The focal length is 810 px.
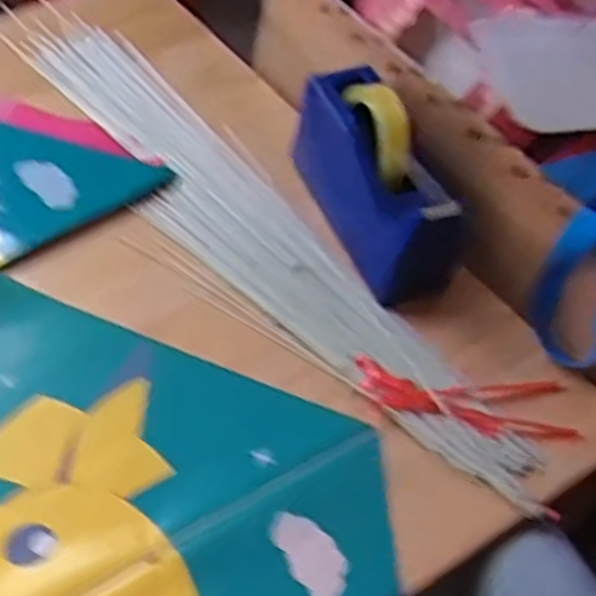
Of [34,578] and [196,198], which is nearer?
[34,578]

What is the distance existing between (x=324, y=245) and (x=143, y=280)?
0.171m

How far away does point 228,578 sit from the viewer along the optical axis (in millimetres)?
558

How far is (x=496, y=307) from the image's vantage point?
752 mm

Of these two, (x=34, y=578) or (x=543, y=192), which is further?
(x=543, y=192)

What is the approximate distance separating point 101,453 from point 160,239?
0.775ft

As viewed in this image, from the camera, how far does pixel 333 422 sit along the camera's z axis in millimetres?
666

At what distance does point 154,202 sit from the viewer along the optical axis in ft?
2.615

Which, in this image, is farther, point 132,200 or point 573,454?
point 132,200

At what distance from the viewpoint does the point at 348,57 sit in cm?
90.4

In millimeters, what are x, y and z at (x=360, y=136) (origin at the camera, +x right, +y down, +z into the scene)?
(49, -135, 743)

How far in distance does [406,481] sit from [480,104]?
0.346 meters

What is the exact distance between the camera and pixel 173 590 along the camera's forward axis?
1.789ft

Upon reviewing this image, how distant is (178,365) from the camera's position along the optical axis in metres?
0.674

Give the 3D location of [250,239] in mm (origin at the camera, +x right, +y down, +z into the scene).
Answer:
(-47, -53, 781)

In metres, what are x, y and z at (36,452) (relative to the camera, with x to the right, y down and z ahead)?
(-0.203, 0.119, 0.603)

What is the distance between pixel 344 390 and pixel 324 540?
135 millimetres

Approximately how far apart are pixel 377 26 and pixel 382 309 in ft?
1.028

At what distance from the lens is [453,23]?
2.783 ft

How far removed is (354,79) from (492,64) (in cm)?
14.9

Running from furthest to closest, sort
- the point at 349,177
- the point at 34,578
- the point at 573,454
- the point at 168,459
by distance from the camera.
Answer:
the point at 349,177
the point at 573,454
the point at 168,459
the point at 34,578

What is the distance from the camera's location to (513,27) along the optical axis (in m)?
0.834

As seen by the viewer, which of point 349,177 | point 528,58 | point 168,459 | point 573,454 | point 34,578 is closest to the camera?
point 34,578
